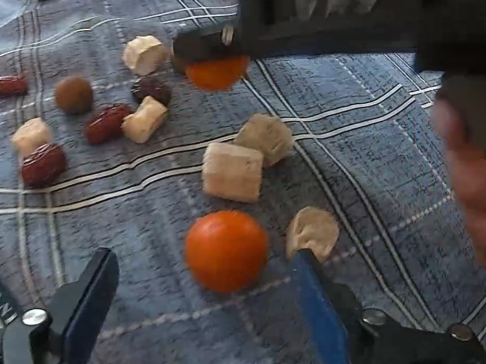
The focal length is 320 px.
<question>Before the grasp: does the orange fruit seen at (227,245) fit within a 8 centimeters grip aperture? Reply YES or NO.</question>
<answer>YES</answer>
